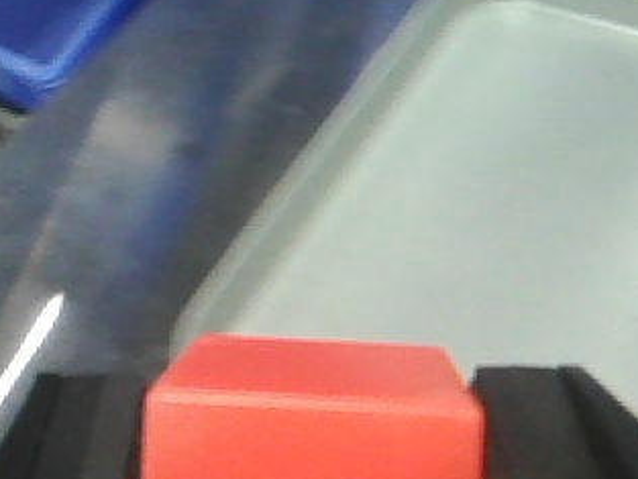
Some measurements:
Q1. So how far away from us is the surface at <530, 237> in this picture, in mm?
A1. ~364mm

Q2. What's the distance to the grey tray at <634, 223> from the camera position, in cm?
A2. ~36.0cm

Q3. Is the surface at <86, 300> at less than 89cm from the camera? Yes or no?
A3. yes

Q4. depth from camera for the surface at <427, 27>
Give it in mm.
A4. ~417mm

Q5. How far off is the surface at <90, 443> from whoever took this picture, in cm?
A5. ~9.8cm

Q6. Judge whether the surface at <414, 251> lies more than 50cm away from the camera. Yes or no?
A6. no

